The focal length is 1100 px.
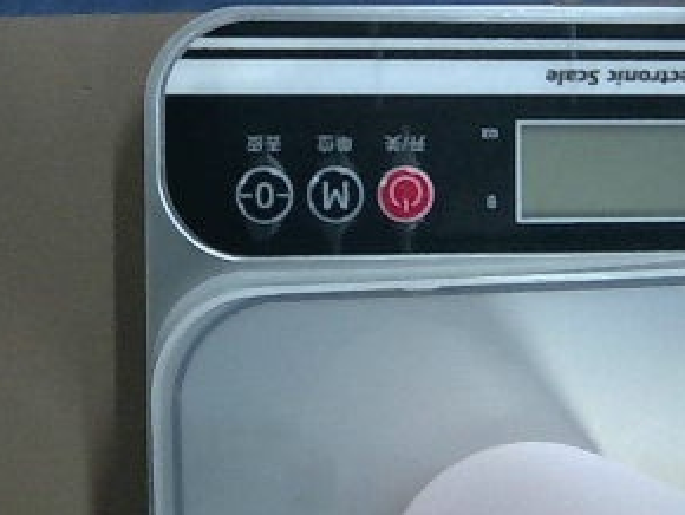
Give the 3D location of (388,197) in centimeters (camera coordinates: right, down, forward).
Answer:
(1.0, -1.3, 22.7)

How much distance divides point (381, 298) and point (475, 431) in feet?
0.104

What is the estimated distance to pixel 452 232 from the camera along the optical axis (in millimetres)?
229

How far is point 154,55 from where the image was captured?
0.240 metres

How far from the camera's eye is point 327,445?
0.216m

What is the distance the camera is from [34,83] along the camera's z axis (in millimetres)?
237

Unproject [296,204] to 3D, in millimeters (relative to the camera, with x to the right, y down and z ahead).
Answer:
(-9, -11, 225)

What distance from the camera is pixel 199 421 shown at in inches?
8.38

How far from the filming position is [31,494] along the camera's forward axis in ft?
0.805

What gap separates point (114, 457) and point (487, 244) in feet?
0.311

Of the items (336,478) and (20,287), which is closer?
(336,478)

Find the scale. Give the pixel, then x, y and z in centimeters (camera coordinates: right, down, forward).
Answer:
(483, 161), at (2.9, -2.0, 22.9)

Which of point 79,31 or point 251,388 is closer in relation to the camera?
point 251,388

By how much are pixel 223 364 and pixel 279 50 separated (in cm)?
6.4

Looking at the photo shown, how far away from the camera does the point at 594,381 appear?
8.68 inches

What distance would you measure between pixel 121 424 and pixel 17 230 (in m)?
0.049

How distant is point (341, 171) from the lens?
226mm
